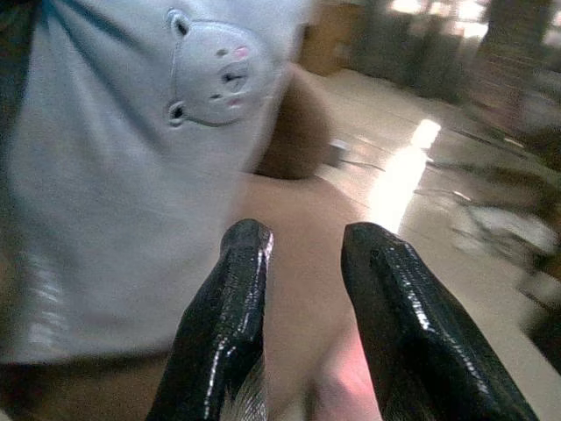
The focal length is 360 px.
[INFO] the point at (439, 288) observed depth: 0.066 metres
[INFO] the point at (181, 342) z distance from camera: 0.060 metres
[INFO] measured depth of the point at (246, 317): 0.063 metres
